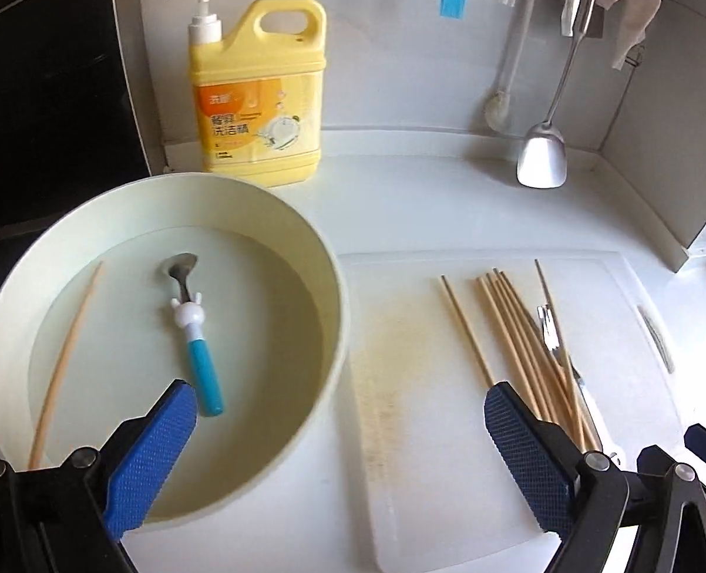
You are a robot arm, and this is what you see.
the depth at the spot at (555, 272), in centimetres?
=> 34.7 centimetres.
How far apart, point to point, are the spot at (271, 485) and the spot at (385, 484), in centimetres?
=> 7.5 centimetres.
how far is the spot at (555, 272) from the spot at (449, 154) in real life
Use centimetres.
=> 24.0 centimetres.
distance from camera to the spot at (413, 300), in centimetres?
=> 30.5 centimetres.
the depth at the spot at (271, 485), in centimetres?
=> 21.0 centimetres.
